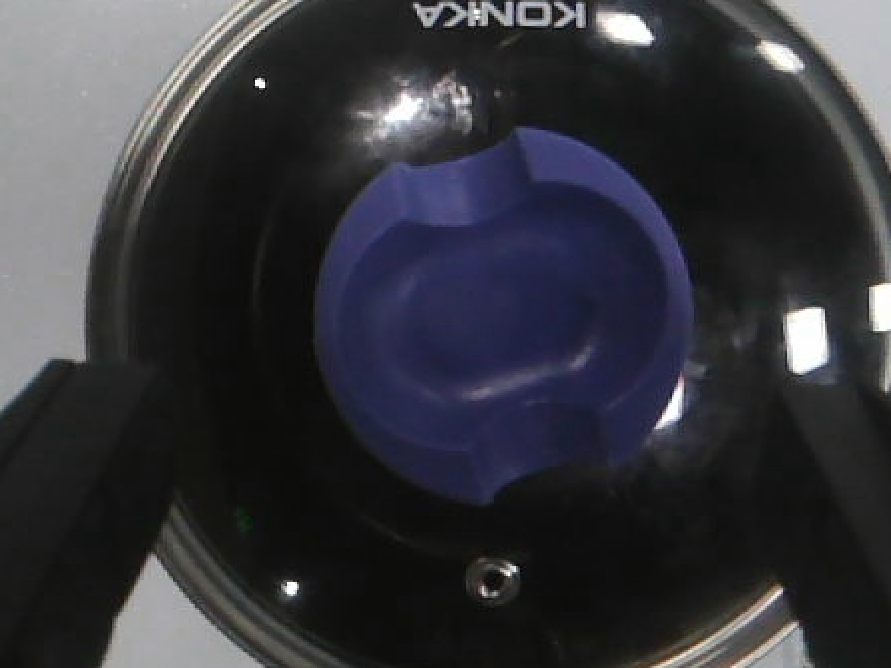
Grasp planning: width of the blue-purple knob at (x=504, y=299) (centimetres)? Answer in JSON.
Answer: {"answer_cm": 6.0}
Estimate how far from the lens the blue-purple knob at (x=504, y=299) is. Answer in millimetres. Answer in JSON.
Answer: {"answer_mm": 162}
